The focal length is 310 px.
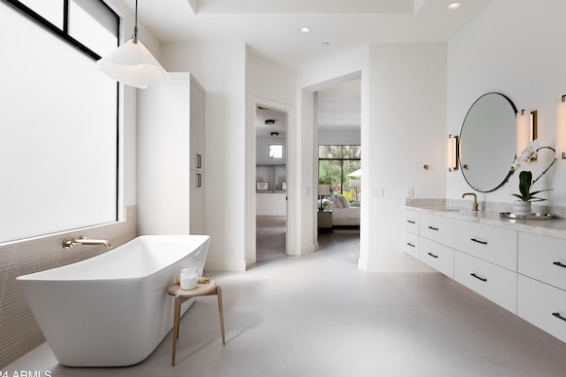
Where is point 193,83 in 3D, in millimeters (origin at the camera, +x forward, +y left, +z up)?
(3446, 997, 1176)

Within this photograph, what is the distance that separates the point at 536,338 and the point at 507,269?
0.77 meters

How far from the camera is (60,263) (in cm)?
228

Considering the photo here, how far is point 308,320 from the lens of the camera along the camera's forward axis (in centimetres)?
246

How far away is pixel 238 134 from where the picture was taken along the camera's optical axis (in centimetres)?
391

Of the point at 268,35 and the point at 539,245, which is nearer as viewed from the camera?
the point at 539,245

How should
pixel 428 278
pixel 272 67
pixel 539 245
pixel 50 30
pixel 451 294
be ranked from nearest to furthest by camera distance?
pixel 539 245 → pixel 50 30 → pixel 451 294 → pixel 428 278 → pixel 272 67

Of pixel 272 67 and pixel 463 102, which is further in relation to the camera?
pixel 272 67

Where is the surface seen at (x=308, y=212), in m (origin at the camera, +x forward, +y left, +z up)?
(4.90, -0.42, -0.38)

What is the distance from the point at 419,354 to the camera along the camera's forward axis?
1955 millimetres

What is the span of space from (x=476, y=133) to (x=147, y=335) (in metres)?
3.48

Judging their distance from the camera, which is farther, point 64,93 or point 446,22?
point 446,22

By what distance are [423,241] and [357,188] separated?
6.85 metres

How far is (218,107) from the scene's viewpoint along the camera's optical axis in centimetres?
392

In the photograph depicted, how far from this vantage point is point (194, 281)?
79.5 inches

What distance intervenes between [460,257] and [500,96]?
1.59m

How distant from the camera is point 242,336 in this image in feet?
7.20

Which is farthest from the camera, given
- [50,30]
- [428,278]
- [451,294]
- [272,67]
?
[272,67]

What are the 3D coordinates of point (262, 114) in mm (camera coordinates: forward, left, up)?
(7765, 520, 1881)

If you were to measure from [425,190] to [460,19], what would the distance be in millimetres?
1933

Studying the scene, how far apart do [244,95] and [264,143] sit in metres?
6.77

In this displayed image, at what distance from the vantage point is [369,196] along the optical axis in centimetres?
384

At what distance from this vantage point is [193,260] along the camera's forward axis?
2380 mm
